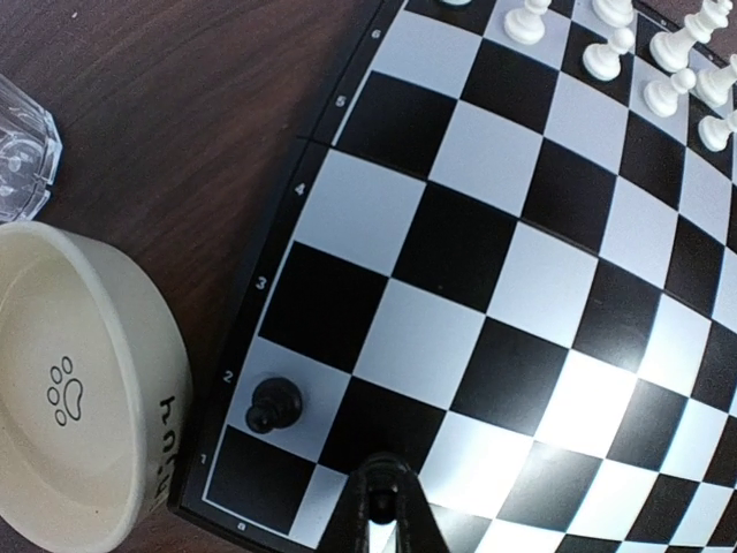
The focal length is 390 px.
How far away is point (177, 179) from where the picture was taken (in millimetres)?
134

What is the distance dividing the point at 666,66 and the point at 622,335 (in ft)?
0.39

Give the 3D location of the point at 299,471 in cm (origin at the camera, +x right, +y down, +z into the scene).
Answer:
(-2.5, 5.9, 11.3)

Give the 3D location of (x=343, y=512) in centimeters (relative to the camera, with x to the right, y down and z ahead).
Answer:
(-0.7, 4.7, 7.2)

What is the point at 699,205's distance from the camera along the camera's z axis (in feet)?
0.39

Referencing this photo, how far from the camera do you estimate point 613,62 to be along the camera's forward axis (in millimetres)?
112

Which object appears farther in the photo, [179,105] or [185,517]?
[179,105]

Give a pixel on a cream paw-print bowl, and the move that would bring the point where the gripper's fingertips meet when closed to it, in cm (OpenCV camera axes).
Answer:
(81, 392), offset (-12.0, -1.1, 2.7)

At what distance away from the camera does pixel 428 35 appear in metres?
0.12

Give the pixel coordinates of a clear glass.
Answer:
(23, 150)

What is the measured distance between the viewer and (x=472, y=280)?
0.381 feet

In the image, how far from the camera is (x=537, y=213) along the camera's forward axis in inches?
4.60

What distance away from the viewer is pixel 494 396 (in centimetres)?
11.4

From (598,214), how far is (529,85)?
2.04 inches

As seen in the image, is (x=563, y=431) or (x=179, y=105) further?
(x=179, y=105)

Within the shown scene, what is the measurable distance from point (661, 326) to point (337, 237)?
119mm

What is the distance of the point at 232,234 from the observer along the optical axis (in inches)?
5.24

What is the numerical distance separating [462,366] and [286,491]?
0.231 ft
